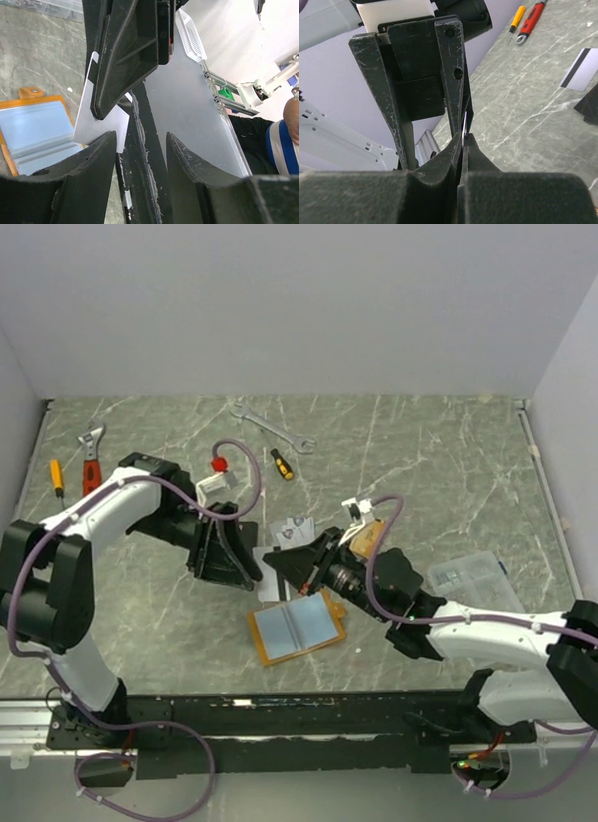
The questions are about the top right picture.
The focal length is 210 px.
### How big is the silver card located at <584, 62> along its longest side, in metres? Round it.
0.09 metres

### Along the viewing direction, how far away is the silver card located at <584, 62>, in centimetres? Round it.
36 centimetres

